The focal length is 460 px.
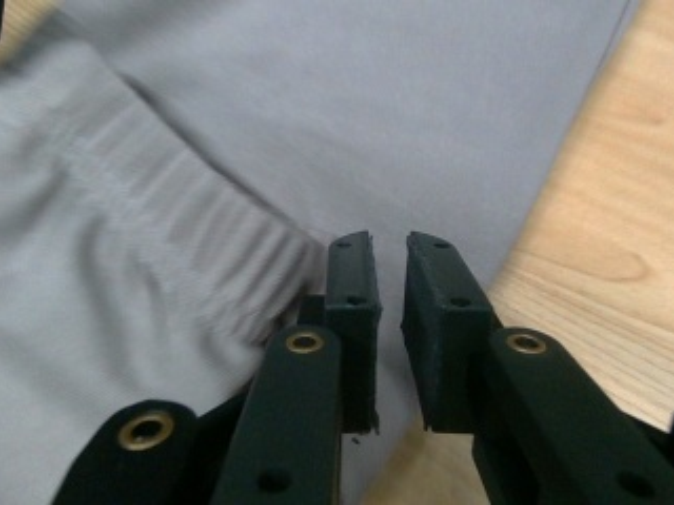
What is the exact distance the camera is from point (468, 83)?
6.93 inches

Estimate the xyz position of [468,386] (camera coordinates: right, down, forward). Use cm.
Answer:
(2.2, 2.2, 7.6)

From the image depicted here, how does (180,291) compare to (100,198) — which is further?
(100,198)

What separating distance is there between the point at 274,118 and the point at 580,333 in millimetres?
127

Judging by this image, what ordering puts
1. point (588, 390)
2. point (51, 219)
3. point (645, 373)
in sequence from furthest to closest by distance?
point (51, 219) → point (645, 373) → point (588, 390)

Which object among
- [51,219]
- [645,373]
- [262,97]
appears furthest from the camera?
[262,97]

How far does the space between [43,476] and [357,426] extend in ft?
0.235

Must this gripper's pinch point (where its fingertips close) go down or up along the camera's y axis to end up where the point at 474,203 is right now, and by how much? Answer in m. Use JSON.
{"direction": "up", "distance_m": 0.022}

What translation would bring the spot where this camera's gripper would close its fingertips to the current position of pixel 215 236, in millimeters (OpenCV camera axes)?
(-46, -11, 25)

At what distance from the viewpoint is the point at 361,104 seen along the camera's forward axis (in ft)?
0.567

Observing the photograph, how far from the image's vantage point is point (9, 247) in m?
0.143

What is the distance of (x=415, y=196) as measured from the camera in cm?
14.9

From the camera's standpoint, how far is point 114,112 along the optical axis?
6.61 inches

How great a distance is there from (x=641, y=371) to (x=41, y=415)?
6.11 inches

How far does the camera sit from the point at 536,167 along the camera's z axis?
159 millimetres

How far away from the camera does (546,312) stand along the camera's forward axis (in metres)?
0.136

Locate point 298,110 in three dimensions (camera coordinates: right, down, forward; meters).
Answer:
(-0.015, -0.054, 0.174)

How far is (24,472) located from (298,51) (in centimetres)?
16.6

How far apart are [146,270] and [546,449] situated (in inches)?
4.65

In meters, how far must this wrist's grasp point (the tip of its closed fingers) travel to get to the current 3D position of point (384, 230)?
0.033

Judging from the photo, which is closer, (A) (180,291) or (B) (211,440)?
(B) (211,440)

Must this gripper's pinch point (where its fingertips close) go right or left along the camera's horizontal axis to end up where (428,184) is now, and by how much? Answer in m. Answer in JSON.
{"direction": "right", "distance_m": 0.020}

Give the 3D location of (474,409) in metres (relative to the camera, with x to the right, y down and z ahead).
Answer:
(0.023, 0.026, 0.074)

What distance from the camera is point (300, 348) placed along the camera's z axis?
7.0cm

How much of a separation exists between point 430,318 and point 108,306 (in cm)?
9.5

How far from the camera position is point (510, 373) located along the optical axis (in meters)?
0.064

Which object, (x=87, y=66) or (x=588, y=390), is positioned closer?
(x=588, y=390)
